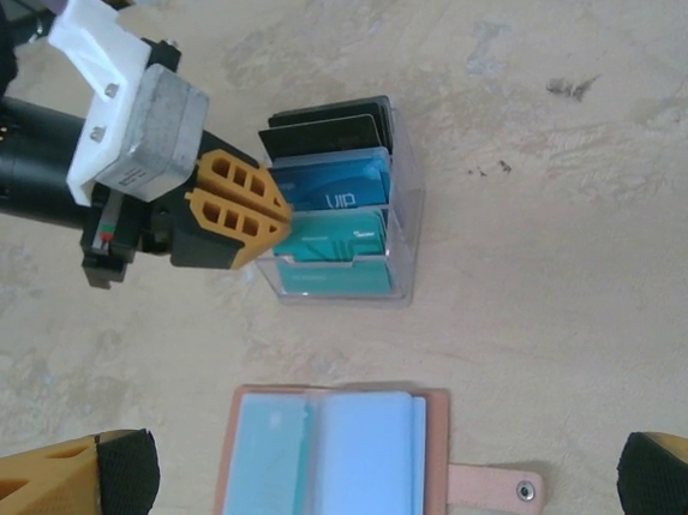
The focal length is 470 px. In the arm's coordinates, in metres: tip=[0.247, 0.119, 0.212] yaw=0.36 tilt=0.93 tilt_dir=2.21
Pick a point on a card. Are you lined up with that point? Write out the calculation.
Card: pixel (353, 132)
Going straight down, the gripper lands at: (510, 476)
Offset right in the image ≈ -0.068 m
Offset up in the image ≈ 0.201 m
Image right, in the arm's axes = (cos(yaw), sin(yaw)) = (cos(0.36), sin(0.36)) = (0.936, 0.352)
Image up, in the arm's axes = (-sin(yaw), cos(yaw)) = (-0.352, 0.936)
Move = offset right · image right + offset up · image up = -0.068 · (0.936, 0.352) + 0.201 · (-0.352, 0.936) = (-0.134, 0.164) m
New position = tip + move = (0.247, 0.119) + (-0.134, 0.164) = (0.113, 0.283) m
Distance to move = √((-0.134)² + 0.164²) = 0.212 m
Lined up (within 0.02 m)? 0.212 ≥ 0.02, so no
